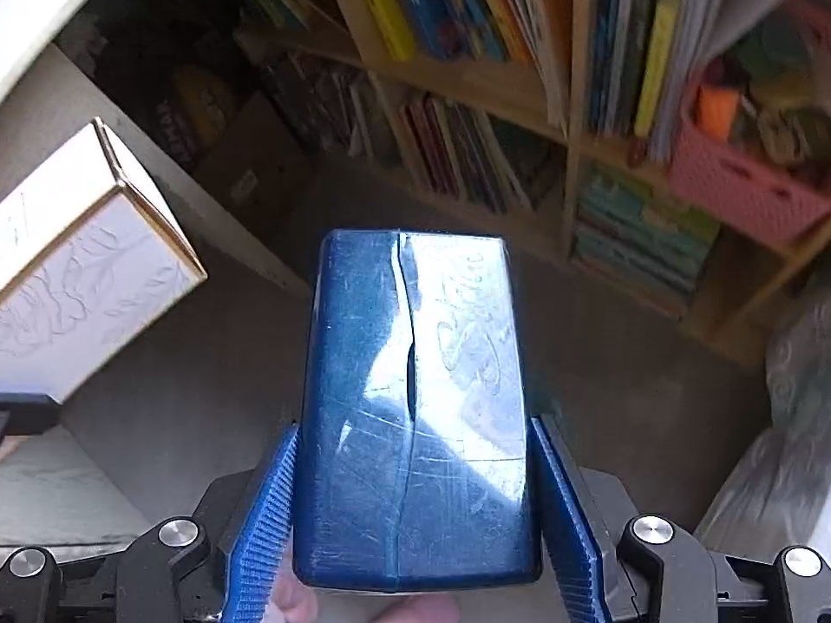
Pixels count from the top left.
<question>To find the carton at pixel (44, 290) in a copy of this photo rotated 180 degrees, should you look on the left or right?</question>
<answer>right</answer>
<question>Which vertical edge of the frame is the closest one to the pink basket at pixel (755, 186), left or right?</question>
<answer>right</answer>
